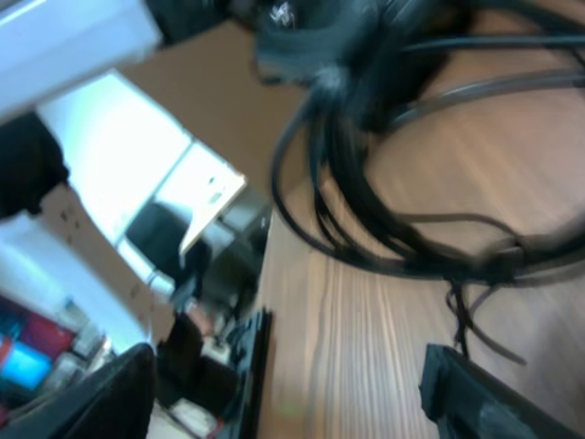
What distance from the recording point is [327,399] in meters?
0.402

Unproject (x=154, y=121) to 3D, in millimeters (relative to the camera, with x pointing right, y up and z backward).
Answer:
(-956, 679, -2734)

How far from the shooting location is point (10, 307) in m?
1.437

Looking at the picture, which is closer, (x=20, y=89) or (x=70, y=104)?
(x=20, y=89)

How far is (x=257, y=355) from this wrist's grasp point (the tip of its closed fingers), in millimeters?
482

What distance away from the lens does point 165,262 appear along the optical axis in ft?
9.017

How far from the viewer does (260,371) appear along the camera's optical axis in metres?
0.534

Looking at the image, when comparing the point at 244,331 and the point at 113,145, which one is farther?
the point at 113,145

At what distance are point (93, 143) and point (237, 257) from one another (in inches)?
50.91

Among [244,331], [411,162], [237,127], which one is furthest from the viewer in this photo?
[237,127]

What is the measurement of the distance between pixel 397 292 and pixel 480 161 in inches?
6.64

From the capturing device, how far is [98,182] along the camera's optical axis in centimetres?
287.0

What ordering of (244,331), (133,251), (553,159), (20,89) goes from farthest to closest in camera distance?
1. (133,251)
2. (244,331)
3. (553,159)
4. (20,89)

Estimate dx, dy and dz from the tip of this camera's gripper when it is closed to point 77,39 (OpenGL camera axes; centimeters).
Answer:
(-13.8, 14.9, -15.6)

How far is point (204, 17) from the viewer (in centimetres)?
23.7

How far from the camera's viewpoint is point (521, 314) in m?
0.285

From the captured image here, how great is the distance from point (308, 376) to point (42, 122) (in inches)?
14.74

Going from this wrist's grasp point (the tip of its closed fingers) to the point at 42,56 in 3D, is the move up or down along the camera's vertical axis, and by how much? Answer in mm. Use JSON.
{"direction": "up", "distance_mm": 141}

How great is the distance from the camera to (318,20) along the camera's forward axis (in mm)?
134

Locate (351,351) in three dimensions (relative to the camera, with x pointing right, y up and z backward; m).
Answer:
(0.062, -0.139, -0.416)

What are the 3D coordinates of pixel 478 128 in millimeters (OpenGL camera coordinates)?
(221, 108, -466)

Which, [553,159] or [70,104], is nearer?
[553,159]

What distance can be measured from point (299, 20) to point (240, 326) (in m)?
0.559

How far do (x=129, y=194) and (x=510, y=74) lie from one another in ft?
9.399

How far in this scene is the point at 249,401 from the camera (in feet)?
1.594

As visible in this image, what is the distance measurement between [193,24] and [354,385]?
337mm

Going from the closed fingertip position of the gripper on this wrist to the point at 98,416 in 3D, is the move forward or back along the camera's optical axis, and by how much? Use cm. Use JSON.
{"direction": "back", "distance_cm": 2.8}
